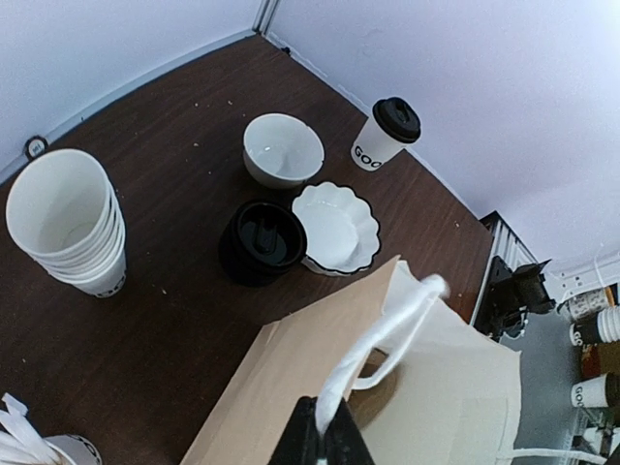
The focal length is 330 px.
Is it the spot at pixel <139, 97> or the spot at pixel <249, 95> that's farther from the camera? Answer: the spot at pixel <249, 95>
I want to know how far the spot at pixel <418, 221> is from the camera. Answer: 57.3 centimeters
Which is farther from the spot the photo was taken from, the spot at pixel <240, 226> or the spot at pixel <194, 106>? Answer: the spot at pixel <194, 106>
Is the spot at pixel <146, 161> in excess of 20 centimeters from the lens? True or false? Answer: true
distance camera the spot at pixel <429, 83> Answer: 57.8 centimeters
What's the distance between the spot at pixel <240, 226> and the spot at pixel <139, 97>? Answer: 31.3 centimeters
